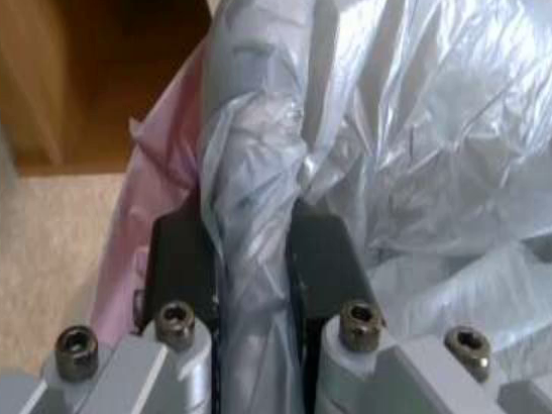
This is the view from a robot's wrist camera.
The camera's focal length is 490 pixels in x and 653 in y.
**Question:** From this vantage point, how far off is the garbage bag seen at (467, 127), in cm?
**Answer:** about 17.0 cm

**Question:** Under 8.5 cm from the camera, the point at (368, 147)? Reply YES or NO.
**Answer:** NO

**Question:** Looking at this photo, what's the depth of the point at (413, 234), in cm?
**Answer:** about 18.0 cm

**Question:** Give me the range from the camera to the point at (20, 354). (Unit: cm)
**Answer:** about 51.3 cm

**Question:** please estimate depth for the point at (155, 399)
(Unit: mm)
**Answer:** about 79 mm

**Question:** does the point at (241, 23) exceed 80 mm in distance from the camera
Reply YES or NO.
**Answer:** YES

